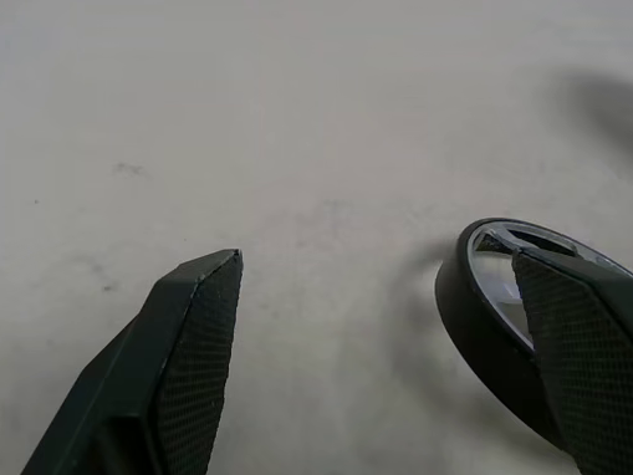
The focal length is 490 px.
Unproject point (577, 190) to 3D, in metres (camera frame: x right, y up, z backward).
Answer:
(0.094, 0.017, -0.173)

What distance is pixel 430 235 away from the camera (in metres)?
0.150

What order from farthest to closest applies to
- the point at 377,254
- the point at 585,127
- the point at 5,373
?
the point at 585,127 → the point at 377,254 → the point at 5,373

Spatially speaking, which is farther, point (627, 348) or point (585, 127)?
point (585, 127)

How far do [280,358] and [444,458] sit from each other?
0.138 ft

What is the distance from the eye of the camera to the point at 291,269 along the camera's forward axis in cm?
13.5

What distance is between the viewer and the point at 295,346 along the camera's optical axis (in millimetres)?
119

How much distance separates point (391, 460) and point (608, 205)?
125 millimetres

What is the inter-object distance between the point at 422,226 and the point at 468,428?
63 millimetres

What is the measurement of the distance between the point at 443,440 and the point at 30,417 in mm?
85

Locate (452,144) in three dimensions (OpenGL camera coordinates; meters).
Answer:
(0.050, 0.035, -0.180)

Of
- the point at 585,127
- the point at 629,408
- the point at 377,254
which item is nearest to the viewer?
the point at 629,408

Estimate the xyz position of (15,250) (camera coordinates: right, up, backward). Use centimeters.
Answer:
(-7.7, -0.3, -12.6)

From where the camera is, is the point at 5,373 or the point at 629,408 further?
the point at 5,373

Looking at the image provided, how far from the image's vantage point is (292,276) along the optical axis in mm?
133

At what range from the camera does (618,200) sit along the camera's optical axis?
0.570 feet

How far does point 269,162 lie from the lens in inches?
6.35

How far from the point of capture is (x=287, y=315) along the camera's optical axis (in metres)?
0.125

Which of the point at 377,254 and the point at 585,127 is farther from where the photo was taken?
the point at 585,127

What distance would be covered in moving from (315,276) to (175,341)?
0.231 ft

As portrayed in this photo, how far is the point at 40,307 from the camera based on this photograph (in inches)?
4.56

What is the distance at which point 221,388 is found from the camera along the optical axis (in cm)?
9.4

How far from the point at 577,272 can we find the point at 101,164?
0.132m
